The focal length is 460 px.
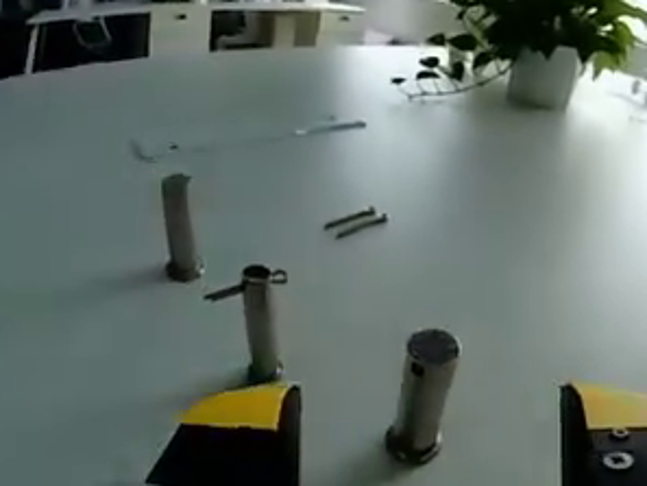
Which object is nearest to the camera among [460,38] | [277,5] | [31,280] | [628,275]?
[31,280]

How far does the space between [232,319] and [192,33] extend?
288.6 cm

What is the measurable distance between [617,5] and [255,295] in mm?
774

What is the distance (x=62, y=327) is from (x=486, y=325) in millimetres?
256

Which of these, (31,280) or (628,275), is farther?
(628,275)

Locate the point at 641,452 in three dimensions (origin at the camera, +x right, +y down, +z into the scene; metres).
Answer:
(0.061, 0.046, 0.071)

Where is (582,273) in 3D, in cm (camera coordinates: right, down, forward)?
(19.5, 2.8, 31.2)

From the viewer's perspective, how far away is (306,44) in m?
3.296

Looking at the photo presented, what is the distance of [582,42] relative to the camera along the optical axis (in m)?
0.631

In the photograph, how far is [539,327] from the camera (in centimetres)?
26.3

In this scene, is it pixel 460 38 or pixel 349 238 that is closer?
pixel 349 238

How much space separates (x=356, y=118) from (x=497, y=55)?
299 millimetres

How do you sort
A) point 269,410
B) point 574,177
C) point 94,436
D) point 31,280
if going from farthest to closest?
1. point 574,177
2. point 31,280
3. point 94,436
4. point 269,410

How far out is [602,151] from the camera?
585mm

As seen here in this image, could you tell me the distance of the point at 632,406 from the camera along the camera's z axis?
0.284 ft

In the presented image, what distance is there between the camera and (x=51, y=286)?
0.271 m

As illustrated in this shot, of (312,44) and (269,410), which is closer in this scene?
(269,410)

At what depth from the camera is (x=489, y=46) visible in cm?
71.3

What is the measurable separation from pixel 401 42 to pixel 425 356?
375.0cm

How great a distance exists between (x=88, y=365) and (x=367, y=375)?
15.0cm

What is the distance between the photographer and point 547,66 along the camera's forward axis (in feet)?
2.349

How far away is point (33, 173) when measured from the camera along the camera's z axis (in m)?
0.408

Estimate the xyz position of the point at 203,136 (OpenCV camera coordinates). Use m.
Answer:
(-0.143, -0.119, 0.519)
